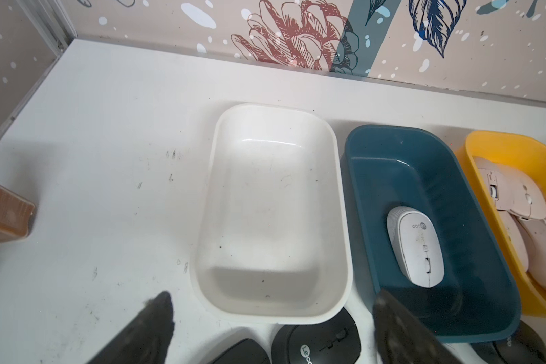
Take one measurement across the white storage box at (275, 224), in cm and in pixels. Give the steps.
Physical span ≈ 24.8 cm
Edge pixels: (265, 322), (289, 109)
Apparent span = √((289 - 265)² + (322 - 109)²) = 214 px
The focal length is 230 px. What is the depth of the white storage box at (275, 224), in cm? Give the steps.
Depth = focal length · physical span / apparent span = 230 · 24.8 / 214 = 26.7 cm
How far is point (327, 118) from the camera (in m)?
0.417
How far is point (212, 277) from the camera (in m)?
0.268
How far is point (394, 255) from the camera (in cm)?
30.8
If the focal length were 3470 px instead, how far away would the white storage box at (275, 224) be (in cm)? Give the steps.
Depth = focal length · physical span / apparent span = 3470 · 24.8 / 214 = 402.1 cm
